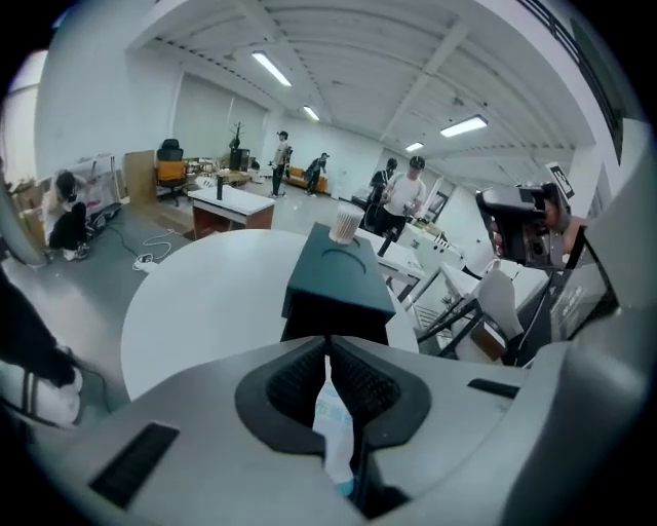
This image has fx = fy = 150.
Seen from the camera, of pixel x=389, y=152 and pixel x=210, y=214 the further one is pixel x=389, y=152.
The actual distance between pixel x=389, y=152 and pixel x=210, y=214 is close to 6225 mm.
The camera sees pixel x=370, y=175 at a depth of 5484 mm.
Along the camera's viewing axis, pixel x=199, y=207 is 1029 mm out.
